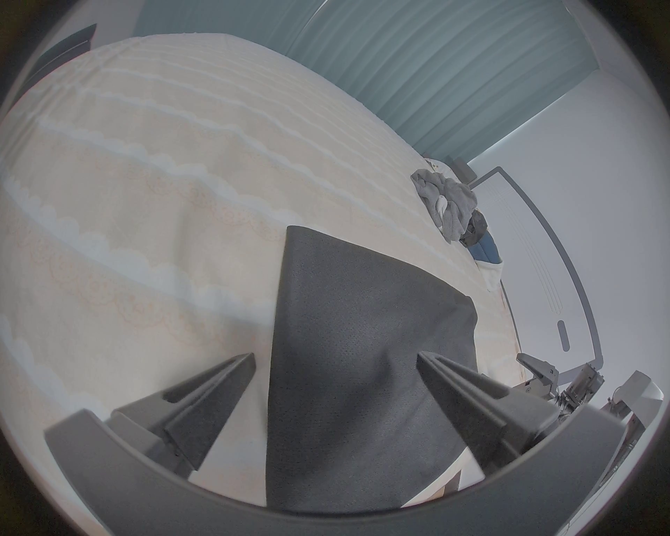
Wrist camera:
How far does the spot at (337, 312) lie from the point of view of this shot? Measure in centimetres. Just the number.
12.1

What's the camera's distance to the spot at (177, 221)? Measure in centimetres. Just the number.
8.6

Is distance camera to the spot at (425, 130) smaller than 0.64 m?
no

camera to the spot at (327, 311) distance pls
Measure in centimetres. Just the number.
11.7

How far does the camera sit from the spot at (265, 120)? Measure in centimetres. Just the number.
17.8

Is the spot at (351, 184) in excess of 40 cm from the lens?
no

